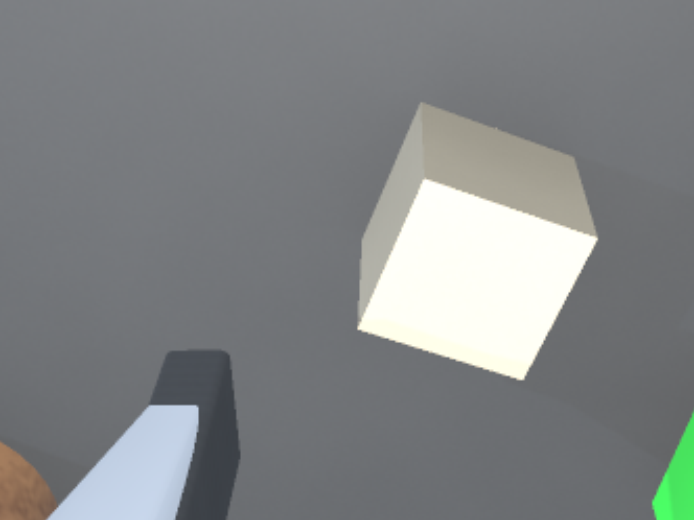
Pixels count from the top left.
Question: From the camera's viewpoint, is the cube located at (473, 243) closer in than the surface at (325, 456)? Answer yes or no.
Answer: yes

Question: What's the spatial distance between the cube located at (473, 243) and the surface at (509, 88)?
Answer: 2.6 centimeters

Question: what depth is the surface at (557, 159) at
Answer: 16.4 centimeters

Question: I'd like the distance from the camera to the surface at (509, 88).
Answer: 16.2 centimeters

